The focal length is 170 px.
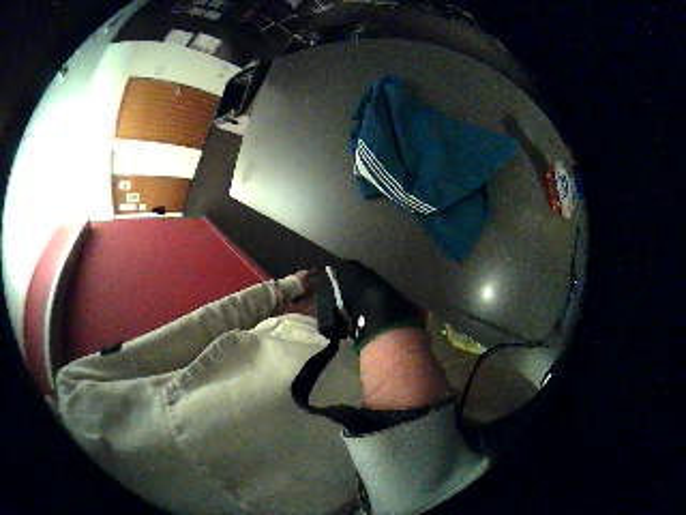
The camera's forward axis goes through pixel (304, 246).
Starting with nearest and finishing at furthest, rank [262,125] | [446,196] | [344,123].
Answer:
1. [446,196]
2. [344,123]
3. [262,125]

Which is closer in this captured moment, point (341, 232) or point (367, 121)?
point (367, 121)

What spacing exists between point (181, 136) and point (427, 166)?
451.4 cm

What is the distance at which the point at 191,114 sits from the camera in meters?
2.49

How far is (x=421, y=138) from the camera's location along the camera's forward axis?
0.21m

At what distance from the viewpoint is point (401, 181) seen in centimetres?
24.2

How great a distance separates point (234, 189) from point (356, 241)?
0.52 m

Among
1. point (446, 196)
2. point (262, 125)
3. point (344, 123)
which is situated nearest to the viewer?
point (446, 196)

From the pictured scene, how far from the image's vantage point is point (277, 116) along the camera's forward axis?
452 millimetres

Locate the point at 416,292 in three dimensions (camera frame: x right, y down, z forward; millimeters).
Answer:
(219, 91, 278)

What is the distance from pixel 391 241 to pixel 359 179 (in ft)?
0.46

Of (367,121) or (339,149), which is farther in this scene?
(339,149)

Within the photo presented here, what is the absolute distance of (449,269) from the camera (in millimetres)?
238

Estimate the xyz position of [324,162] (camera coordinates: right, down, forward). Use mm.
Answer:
(49, -205, 374)

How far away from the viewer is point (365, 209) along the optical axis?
1.080 feet

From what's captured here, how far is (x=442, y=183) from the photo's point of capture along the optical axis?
20.5 cm

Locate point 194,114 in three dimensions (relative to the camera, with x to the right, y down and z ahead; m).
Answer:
(-2.411, -2.880, 2.524)

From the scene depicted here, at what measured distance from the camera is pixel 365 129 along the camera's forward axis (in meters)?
0.25

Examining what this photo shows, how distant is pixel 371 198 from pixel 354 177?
0.06 m

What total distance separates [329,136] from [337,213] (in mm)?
198

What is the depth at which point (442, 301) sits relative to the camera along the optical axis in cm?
24.6

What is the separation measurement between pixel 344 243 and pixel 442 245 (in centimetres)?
19.9

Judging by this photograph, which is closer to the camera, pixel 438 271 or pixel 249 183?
pixel 438 271
